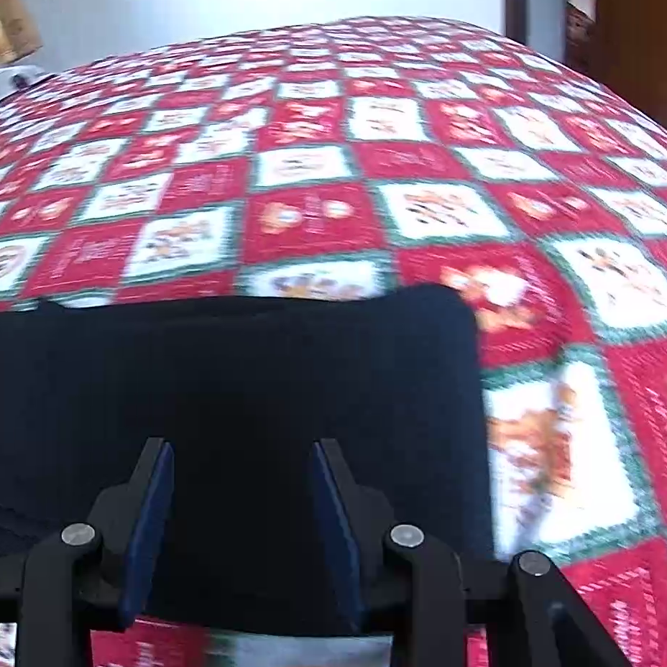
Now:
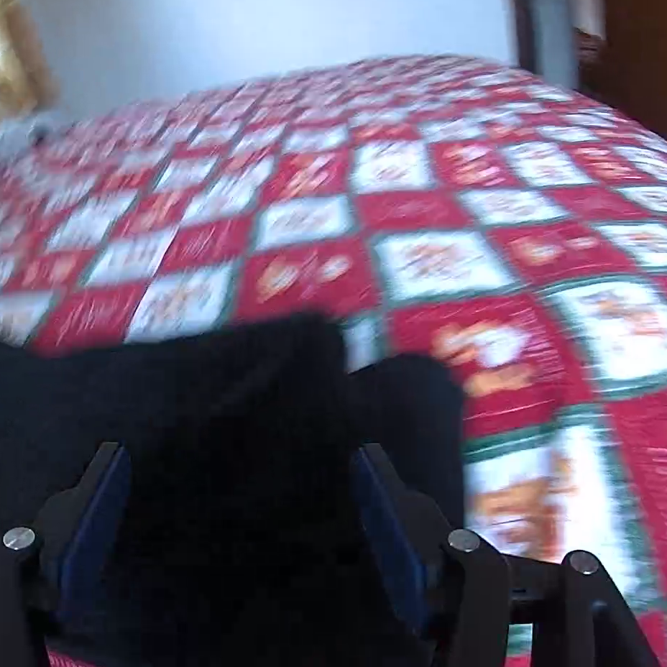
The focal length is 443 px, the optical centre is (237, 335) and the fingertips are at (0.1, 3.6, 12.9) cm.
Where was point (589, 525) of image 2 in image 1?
[593, 455]
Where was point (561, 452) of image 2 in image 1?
[565, 387]
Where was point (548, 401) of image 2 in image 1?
[550, 340]
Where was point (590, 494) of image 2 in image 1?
[593, 426]
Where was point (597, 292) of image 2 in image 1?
[591, 248]
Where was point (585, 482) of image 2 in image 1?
[587, 415]
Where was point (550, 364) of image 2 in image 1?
[550, 307]
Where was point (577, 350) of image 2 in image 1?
[574, 296]
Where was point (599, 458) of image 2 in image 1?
[598, 396]
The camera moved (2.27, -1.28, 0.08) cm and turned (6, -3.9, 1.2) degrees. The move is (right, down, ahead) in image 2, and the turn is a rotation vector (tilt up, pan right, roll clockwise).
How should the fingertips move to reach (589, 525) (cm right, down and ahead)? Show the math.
Same point in image 1: (593, 455)
Lens distortion: too large to triangulate
Depth by eye ≈ 11.3 cm
Right of the camera ≈ 13.0 cm
Down from the camera ≈ 7.0 cm
Offset = (right, down, depth) - fingertips = (13.0, 7.0, 11.3) - (0.1, 3.6, 12.9) = (12.9, 3.4, -1.6) cm
Between the fingers? no
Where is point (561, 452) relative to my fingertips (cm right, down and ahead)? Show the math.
Same point in image 1: (565, 387)
Lens distortion: too large to triangulate
Depth by eye ≈ 14.1 cm
Right of the camera ≈ 13.3 cm
Down from the camera ≈ 4.8 cm
Offset = (right, down, depth) - fingertips = (13.3, 4.8, 14.1) - (0.1, 3.6, 12.9) = (13.2, 1.2, 1.2) cm
Between the fingers? no
